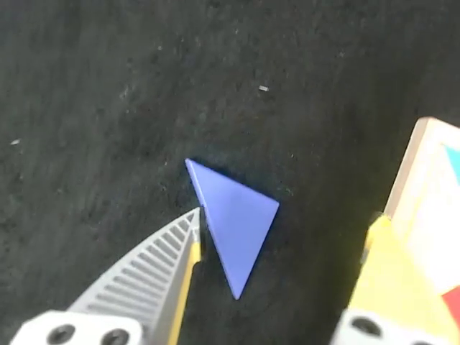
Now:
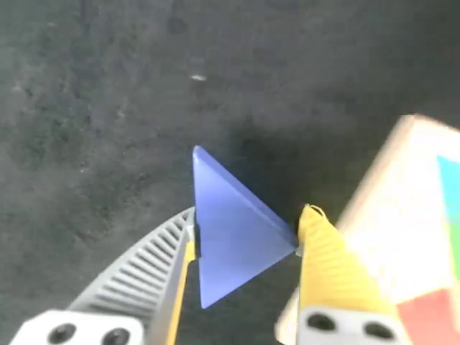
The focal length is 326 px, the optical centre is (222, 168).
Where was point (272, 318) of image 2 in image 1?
[330, 325]
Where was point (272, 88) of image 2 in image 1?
[320, 99]
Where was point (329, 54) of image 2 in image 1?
[359, 75]
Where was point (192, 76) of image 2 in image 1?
[262, 89]
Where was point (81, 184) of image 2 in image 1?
[164, 180]
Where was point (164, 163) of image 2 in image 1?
[235, 161]
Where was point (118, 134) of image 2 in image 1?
[200, 135]
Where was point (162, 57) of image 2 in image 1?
[240, 76]
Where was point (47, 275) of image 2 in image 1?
hidden
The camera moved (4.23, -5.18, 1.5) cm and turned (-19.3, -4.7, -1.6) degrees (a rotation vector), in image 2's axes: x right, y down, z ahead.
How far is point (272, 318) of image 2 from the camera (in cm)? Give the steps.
Match in image 1: (330, 325)
Lens distortion: small
With the camera's turn undone = (330, 325) rotated by (19.3, 4.7, 1.6) degrees = (346, 210)
Shift in y = 210 − 318 = -108 px
Pixels from centre = 210 − 168 = 42 px
Depth = (focal length × move down − pixels from centre × move ahead) / shift = (326 × (-5.18) − 42 × 1.5) / (-108) = (-1688.68 − 63) / (-108) = -1751.68 / (-108) = 16.2 cm
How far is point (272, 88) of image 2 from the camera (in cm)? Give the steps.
Match in image 1: (320, 99)
Lens distortion: small
With the camera's turn undone = (320, 99) rotated by (19.3, 4.7, 1.6) degrees = (371, -31)
Shift in y = -31 − 88 = -119 px
Pixels from centre = -31 − 168 = -199 px
Depth = (focal length × move down − pixels from centre × move ahead) / shift = (326 × (-5.18) − (-199) × 1.5) / (-119) = (-1688.68 − (-298.5)) / (-119) = -1390.18 / (-119) = 11.7 cm
